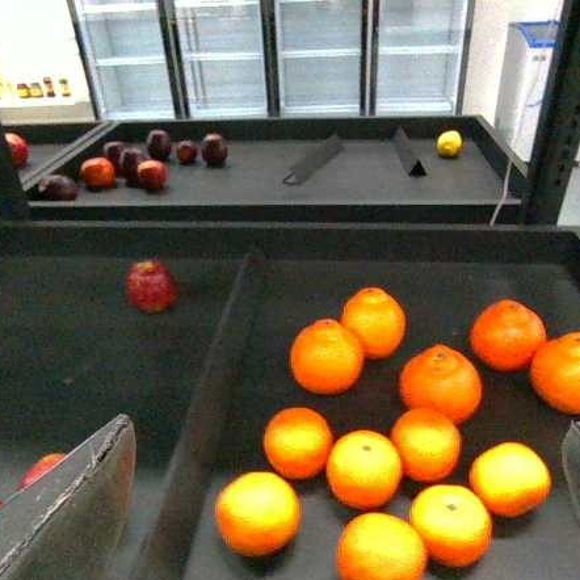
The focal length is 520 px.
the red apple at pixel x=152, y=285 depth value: 83.9 cm
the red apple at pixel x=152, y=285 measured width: 9.0 cm
